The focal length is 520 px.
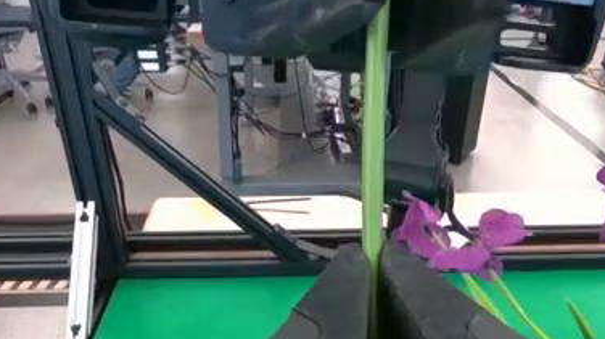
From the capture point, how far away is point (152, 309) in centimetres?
56.9

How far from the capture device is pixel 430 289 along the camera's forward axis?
8.1 cm

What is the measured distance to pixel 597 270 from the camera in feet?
2.042

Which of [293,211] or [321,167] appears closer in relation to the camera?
[293,211]

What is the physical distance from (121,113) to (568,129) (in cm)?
308.6

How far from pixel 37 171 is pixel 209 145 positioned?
857mm

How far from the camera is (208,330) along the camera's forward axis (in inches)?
21.31

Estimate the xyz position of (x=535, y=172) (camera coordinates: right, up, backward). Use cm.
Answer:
(117.0, -1.7, -259.0)

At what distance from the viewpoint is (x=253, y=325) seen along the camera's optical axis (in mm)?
546

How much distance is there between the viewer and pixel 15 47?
3.356m

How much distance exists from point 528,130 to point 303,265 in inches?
110.31

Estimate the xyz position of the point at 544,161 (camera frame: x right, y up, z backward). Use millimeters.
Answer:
(1269, 41, -2698)

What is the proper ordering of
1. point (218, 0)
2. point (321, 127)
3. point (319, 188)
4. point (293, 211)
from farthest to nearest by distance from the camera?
point (321, 127)
point (319, 188)
point (293, 211)
point (218, 0)

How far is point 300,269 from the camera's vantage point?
616 mm

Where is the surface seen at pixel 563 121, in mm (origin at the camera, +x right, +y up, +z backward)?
(1614, 296, -3180)

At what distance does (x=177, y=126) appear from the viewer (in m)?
2.851

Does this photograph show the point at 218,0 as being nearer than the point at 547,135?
Yes

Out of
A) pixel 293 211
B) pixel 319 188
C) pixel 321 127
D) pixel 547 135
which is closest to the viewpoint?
pixel 293 211

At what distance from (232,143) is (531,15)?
6.020ft

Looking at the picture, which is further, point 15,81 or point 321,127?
point 15,81

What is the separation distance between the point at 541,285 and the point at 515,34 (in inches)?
19.82

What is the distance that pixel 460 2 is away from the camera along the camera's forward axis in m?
0.119

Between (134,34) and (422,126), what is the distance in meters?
0.407
